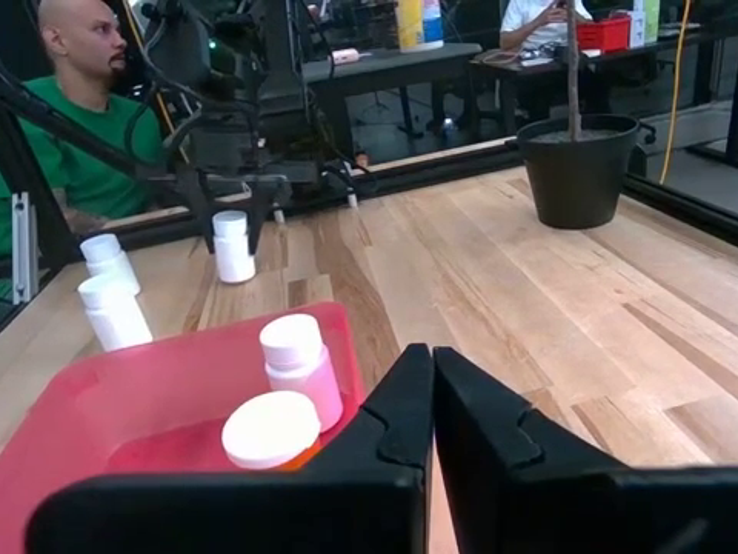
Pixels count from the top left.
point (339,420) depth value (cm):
33.0
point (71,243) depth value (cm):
73.3
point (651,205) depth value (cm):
55.1
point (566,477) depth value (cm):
4.4
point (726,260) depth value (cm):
41.7
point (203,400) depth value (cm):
35.0
